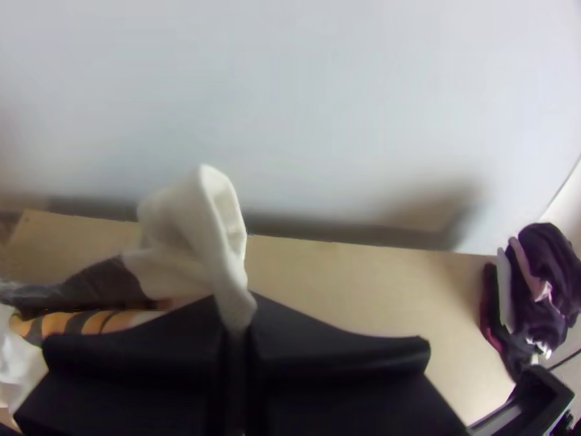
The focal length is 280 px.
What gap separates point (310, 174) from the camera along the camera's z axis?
0.537 m

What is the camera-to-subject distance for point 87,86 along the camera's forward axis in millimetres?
326

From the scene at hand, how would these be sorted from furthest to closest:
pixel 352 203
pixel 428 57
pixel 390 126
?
pixel 352 203
pixel 390 126
pixel 428 57

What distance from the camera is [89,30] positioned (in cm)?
25.7

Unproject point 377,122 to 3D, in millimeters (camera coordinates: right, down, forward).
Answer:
(159, -167, 459)

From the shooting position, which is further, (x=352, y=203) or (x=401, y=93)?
(x=352, y=203)

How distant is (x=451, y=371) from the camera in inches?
15.11

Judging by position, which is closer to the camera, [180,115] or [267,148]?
[180,115]

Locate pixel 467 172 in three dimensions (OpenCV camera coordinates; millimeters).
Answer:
(432, -107, 565)

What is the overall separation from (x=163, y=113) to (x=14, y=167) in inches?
16.82

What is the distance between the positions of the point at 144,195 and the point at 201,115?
229 millimetres

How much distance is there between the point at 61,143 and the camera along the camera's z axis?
388 mm

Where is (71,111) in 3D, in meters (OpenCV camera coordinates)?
(-0.370, -0.194, 0.348)

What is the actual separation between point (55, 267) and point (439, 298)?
70.1 centimetres

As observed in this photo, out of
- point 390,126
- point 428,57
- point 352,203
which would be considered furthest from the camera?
point 352,203

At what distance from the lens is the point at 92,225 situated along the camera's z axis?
0.402 metres

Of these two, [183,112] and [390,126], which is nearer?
[183,112]

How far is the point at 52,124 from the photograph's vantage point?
0.354 meters

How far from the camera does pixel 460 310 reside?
47.6cm

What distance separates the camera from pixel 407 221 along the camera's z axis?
26.66 inches

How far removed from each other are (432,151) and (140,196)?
0.619 metres

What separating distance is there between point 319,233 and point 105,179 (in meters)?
0.500

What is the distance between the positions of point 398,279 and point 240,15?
0.501 meters
